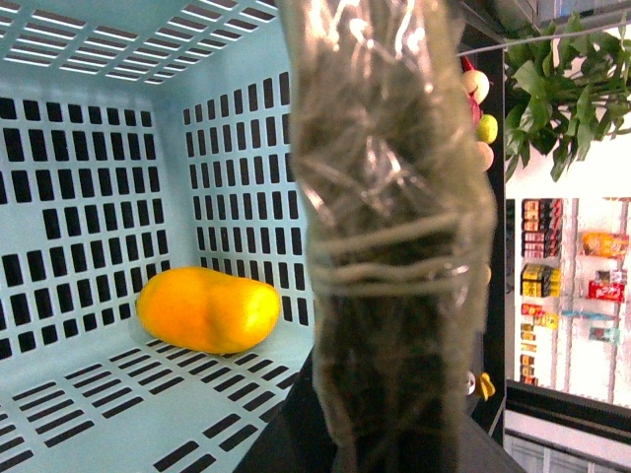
Between the spot at pixel (220, 424) and the spot at pixel (53, 308), the one lying at greater depth is the spot at pixel (53, 308).
Out of the spot at pixel (119, 413) and the spot at pixel (185, 374), closest to the camera is the spot at pixel (119, 413).
The yellow-orange mango at pixel (208, 310) has a depth from the camera of 29.5 cm.
In camera coordinates, the spot at pixel (218, 59) has a depth of 28.3 cm.
